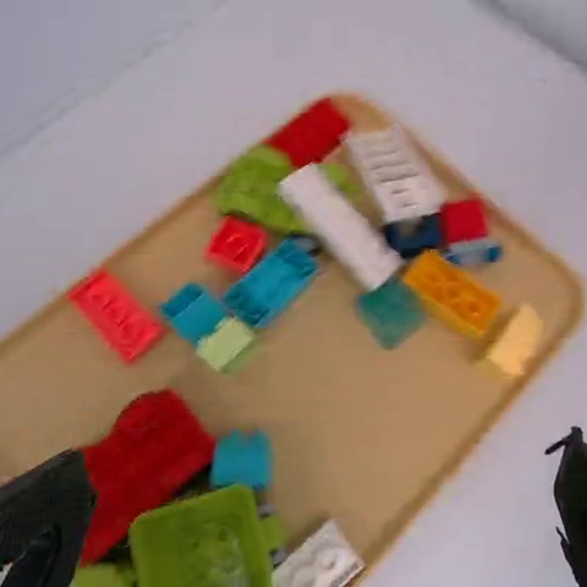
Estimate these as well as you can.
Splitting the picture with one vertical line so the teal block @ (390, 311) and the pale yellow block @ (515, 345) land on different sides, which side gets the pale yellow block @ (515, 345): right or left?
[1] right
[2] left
[1] right
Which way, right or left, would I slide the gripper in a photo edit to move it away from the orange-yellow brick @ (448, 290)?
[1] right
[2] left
[2] left
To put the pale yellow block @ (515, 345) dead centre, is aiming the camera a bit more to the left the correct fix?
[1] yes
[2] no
[2] no
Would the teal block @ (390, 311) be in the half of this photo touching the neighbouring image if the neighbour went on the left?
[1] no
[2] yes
[1] no
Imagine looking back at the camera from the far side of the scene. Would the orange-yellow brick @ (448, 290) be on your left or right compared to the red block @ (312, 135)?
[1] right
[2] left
[2] left
